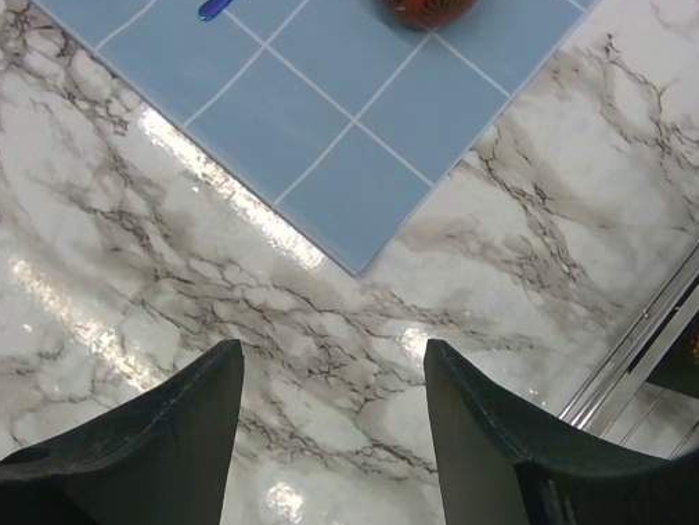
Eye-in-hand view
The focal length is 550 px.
Prompt: Identify the one closer to the camera: the surface at (28, 67) or the surface at (677, 380).
A: the surface at (677, 380)
B: the surface at (28, 67)
Response: A

Prompt: So how far away from us is the surface at (511, 115) in this picture?
A: 15 inches
B: 7 inches
Response: A

Prompt: which is nearer, the surface at (688, 384) or the surface at (616, 230)
A: the surface at (688, 384)
B: the surface at (616, 230)
Response: A

Prompt: how far is the surface at (316, 61) from the surface at (677, 380) in real life
A: 12 inches
B: 6 inches
Response: A

Prompt: Tell me how far into the scene the surface at (316, 61) sits, measured from the camera.
A: 7 inches
B: 10 inches
C: 15 inches
Response: C

Prompt: How far does the surface at (352, 401) lie from the point of view of this shot?
A: 14 inches
B: 6 inches
C: 21 inches
D: 10 inches
Response: A

